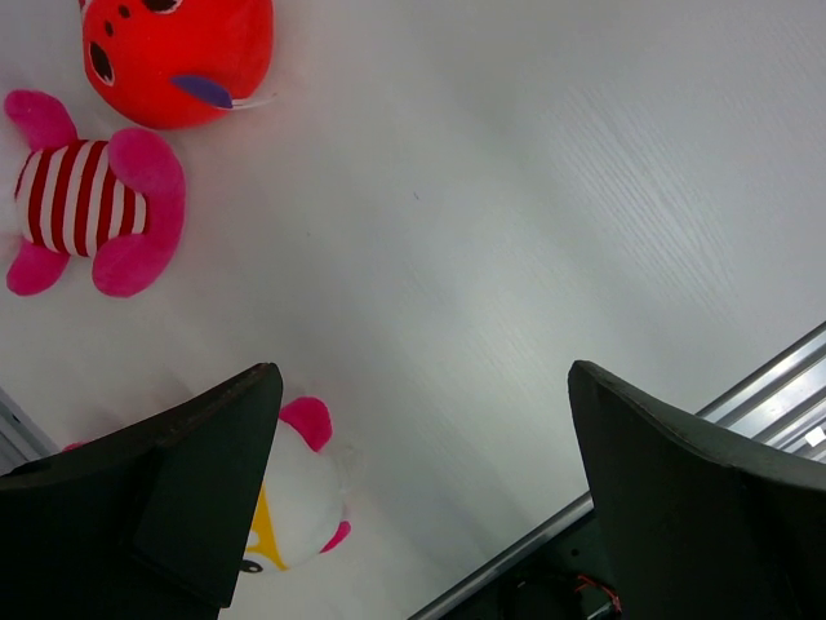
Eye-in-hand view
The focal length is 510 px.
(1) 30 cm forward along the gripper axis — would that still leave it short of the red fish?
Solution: No
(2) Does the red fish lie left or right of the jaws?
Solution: Left
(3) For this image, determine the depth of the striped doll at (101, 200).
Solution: 31.7 cm
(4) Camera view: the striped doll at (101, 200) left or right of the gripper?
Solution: Left
